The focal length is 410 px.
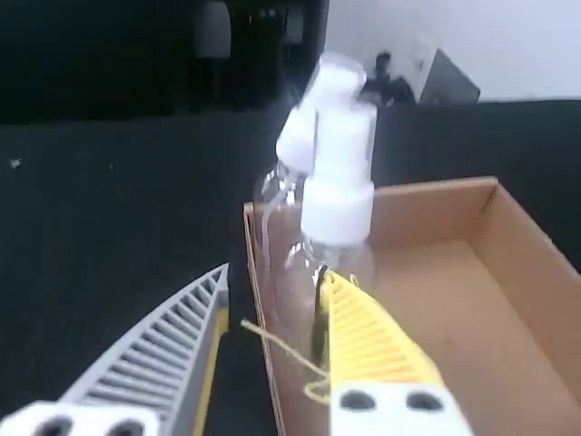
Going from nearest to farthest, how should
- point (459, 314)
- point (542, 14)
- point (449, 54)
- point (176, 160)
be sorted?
point (459, 314) < point (176, 160) < point (542, 14) < point (449, 54)

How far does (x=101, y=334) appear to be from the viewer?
23.5cm

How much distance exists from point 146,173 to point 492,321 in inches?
10.81

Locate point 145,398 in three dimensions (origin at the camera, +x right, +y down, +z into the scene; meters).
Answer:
(-0.026, 0.036, 0.081)

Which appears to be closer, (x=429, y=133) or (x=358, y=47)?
(x=429, y=133)

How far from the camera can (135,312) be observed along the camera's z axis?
0.245 metres

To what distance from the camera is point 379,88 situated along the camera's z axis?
151.3cm

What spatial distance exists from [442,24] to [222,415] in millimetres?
1347

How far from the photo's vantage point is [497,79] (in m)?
1.039

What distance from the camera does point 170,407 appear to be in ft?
0.261

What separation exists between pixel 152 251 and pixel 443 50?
1257 millimetres

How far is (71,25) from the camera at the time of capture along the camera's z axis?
526 millimetres

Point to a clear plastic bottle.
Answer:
(338, 258)

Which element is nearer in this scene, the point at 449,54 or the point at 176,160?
the point at 176,160

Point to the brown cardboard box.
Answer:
(445, 214)

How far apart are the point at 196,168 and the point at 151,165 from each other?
0.039 metres

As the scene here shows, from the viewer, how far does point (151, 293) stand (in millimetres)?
254

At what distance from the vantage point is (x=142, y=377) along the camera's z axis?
0.085 m

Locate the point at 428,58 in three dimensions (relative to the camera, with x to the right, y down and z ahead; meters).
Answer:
(0.481, -0.501, 1.346)
